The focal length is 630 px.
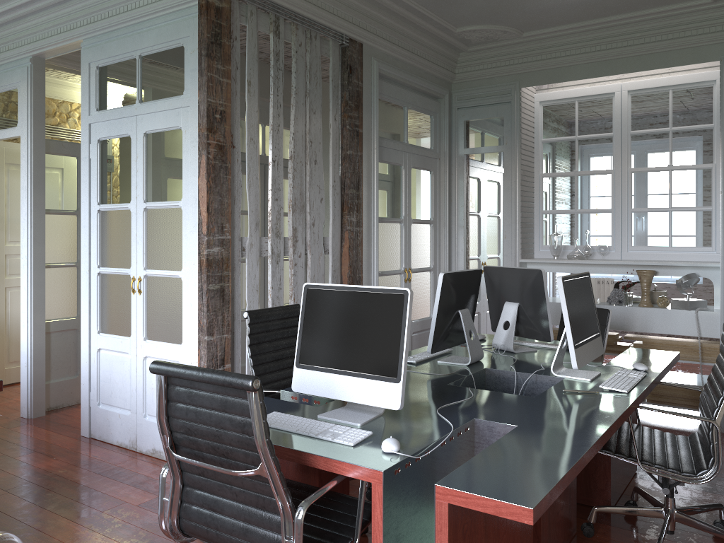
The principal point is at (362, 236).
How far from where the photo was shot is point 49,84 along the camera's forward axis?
620 cm

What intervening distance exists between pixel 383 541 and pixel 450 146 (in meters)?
4.30

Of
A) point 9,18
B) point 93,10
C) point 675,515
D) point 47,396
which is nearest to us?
point 675,515

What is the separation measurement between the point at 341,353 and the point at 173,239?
197 centimetres

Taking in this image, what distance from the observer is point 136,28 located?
13.3ft

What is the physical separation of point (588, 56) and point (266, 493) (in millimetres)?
4328

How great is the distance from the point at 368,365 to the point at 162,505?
2.64 feet

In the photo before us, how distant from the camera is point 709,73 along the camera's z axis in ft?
15.8

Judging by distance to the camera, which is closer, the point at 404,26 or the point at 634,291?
the point at 404,26

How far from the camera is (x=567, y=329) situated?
2791 mm

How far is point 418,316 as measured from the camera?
17.3ft

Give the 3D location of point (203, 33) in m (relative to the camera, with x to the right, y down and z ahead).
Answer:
(-0.83, -1.07, 3.29)

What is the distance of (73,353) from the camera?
5200 millimetres

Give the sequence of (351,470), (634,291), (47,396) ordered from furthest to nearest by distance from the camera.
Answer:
1. (634,291)
2. (47,396)
3. (351,470)

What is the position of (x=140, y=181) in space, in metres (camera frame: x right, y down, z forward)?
(-1.43, -0.36, 4.03)

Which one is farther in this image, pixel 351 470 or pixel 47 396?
pixel 47 396

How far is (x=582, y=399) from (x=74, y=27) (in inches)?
158

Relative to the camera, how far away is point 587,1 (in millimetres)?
4261

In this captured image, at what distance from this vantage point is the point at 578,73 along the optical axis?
16.5 ft

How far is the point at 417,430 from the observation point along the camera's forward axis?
2.14m

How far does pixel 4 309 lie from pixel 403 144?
4.01 metres

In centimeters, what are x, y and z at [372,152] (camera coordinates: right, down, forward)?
(8, -62, 459)

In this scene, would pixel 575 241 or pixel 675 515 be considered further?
pixel 575 241
